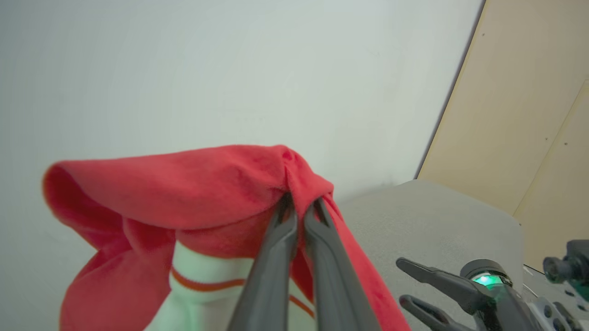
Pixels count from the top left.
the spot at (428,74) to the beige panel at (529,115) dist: 59.5cm.
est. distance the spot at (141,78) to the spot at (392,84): 89.0cm.
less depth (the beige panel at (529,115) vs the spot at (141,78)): The spot at (141,78).
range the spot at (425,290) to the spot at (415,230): 25.2cm.
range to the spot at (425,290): 45.4cm.
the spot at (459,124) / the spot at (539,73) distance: 40.0cm.
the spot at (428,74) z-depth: 111.6cm.
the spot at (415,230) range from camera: 67.5cm.
